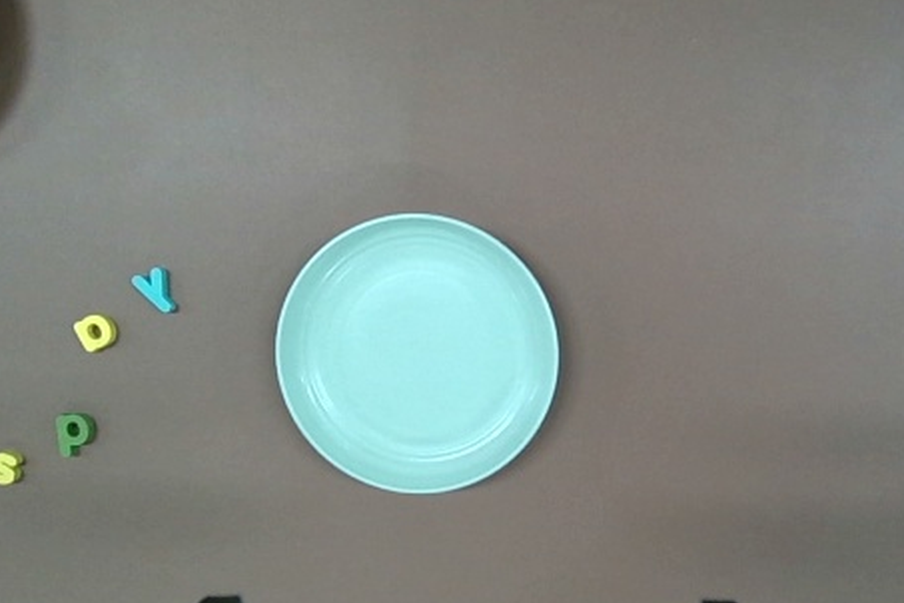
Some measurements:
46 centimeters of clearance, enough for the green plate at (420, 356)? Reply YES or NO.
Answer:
YES
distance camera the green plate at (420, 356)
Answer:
Estimated at 565 millimeters.
